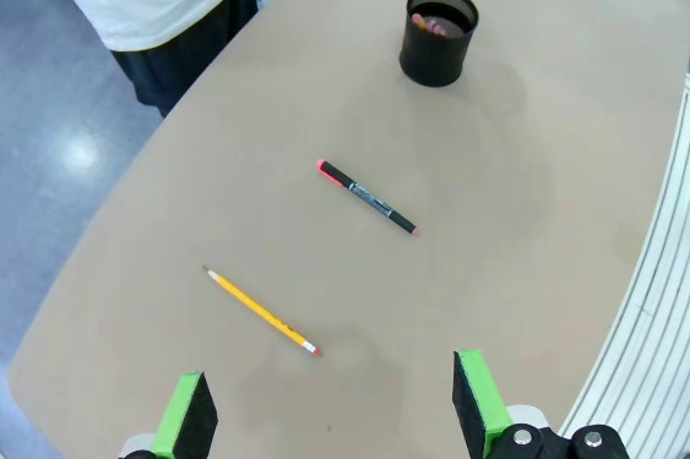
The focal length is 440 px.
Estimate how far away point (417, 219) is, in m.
0.486
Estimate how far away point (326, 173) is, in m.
0.501
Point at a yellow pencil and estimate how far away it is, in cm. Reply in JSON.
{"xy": [261, 310], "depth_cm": 46.9}
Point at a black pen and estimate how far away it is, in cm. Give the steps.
Position in the image: (365, 198)
Edge pixels: (317, 162), (416, 232)
Size in the image = sqrt((416 - 317)**2 + (232 - 162)**2) = 121 px
Physical size ~ 13.6 cm
Depth = focal length * physical size / size in the image = 440 * 13.6 / 121 = 49.5 cm
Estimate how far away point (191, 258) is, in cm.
49.4
